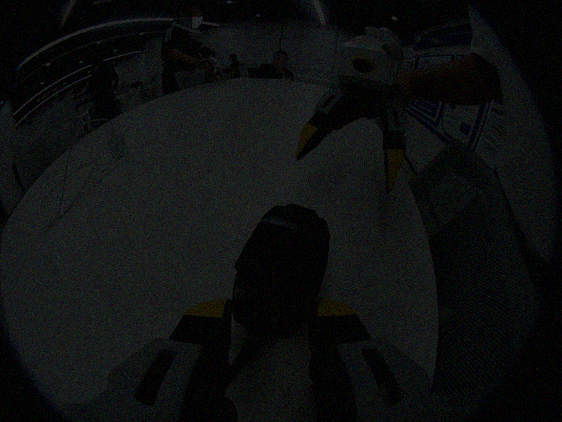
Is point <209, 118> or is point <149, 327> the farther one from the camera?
Point <209, 118> is farther.
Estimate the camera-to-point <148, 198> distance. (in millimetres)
The depth is 220 mm.
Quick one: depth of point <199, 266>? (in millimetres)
Around 163 mm.
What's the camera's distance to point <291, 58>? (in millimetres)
3727 mm.
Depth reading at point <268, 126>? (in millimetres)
Estimated at 425 mm.
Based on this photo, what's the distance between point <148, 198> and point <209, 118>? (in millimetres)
348 mm or so.
